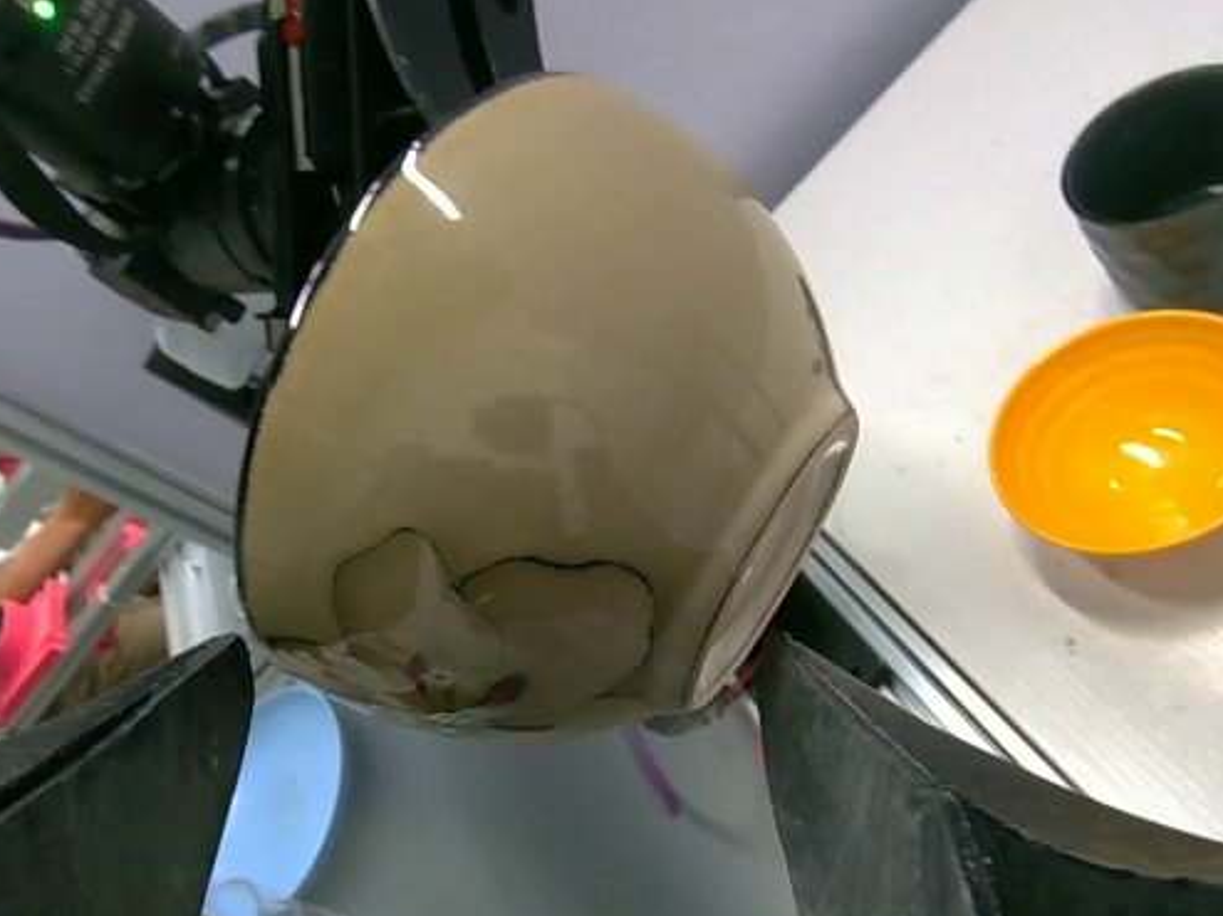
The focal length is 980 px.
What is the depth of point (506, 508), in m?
0.12
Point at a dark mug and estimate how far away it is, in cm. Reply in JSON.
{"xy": [1177, 181], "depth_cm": 49.2}
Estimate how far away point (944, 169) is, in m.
0.65
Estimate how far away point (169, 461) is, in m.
0.70
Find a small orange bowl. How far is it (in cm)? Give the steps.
Pixel: (1154, 424)
Edge pixels: (1093, 326), (1198, 537)
Apparent span = sqrt((1198 - 1093)^2 + (537 - 326)^2) = 236 px
Real span ≈ 11.3 cm
Distance = focal length * real span / apparent span = 980 * 11.3 / 236 = 46.9 cm
